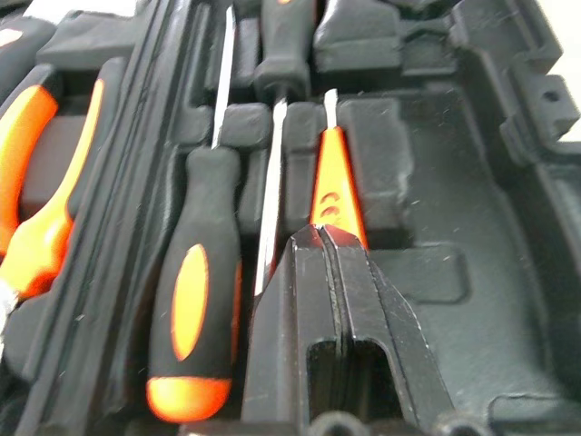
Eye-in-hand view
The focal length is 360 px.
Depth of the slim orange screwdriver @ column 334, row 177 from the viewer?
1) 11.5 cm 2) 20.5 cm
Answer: 1
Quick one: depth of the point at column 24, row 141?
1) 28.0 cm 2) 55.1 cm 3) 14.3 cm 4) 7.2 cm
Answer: 3
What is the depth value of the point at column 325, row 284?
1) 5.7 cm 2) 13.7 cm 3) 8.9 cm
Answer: 3
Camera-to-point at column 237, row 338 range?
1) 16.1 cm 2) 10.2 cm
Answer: 2
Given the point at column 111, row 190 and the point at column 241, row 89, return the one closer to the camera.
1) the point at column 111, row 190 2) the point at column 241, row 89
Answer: 1
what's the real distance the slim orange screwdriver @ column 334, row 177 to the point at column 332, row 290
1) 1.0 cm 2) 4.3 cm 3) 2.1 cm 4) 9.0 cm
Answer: 2
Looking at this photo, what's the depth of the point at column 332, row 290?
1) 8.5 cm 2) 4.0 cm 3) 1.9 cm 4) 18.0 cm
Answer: 1
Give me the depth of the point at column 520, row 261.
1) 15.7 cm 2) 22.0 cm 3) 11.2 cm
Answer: 3
